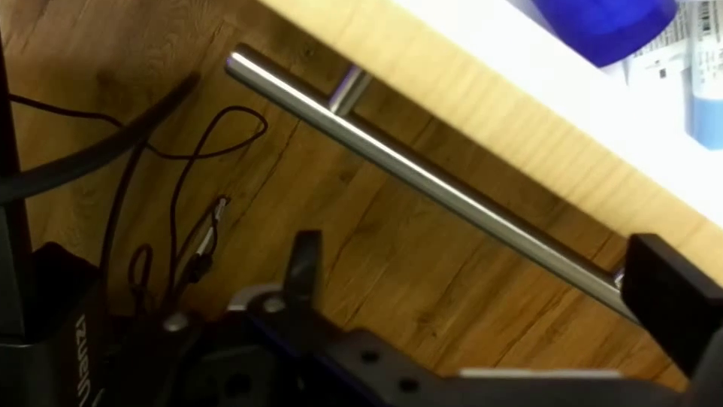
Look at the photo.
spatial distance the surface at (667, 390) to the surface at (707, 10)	16.1 centimeters
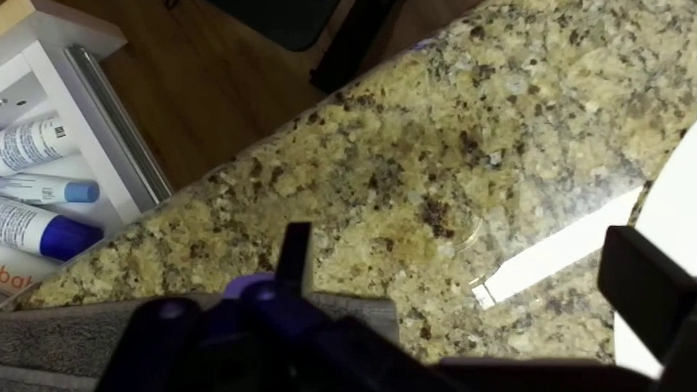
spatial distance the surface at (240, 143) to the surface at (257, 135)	4.1 centimeters
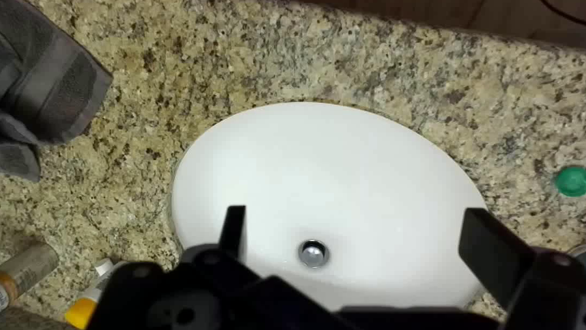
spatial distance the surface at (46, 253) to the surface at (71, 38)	38.3 centimeters
